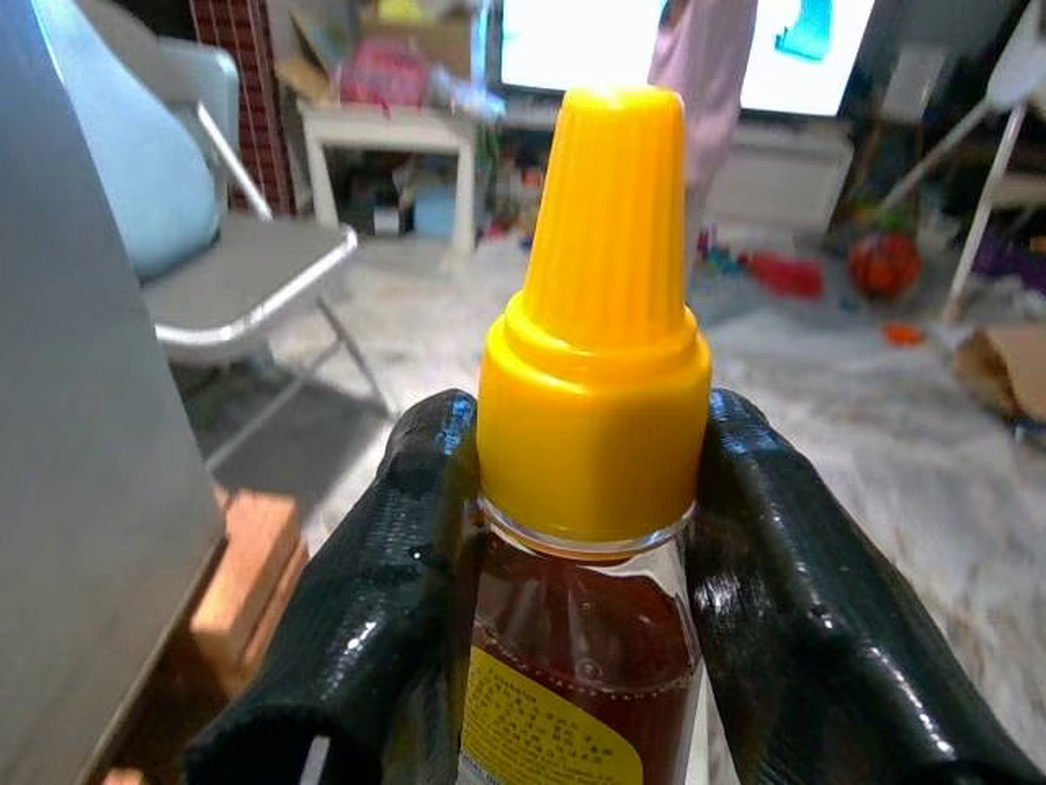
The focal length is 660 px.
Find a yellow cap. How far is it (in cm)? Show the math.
Pixel: (597, 360)
Endpoints: (582, 543), (618, 90)
Size in pixels = √((618 − 582)² + (543 − 90)²) = 454 px
Physical size ≈ 4.8 cm
Depth = focal length × physical size ÷ size in pixels = 660 × 4.8 ÷ 454 = 7.0 cm
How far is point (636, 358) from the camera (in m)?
0.067
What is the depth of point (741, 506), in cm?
7.1
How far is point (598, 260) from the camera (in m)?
0.065
